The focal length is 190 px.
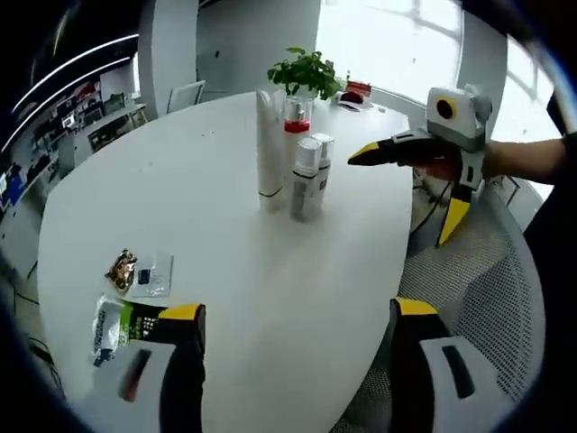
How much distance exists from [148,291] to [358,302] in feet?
0.881

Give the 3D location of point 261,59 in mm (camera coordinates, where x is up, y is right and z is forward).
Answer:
(2274, -469, 2070)

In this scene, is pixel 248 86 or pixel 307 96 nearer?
pixel 307 96

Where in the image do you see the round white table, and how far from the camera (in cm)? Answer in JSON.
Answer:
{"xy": [225, 271], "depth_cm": 22.2}

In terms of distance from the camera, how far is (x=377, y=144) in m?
0.215

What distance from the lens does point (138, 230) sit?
245 millimetres

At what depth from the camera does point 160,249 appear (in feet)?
0.752

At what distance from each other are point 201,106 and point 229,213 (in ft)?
3.058

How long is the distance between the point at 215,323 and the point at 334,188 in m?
0.309

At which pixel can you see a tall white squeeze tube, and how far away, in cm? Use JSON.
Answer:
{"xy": [268, 153], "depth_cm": 23.2}

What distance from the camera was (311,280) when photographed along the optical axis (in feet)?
0.739

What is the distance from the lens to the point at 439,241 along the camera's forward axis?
0.126 m

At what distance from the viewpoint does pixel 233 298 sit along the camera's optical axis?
0.198m

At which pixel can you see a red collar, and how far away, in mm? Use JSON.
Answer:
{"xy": [295, 124], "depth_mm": 246}

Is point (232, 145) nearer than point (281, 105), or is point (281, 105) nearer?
point (281, 105)

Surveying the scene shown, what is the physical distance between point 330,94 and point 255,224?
38.27 inches

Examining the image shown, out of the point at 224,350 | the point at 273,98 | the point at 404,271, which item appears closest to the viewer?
the point at 224,350

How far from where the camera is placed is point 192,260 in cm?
22.6

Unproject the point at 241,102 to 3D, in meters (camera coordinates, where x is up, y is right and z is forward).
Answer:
(0.643, -0.295, 0.918)

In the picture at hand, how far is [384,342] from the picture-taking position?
0.555 ft
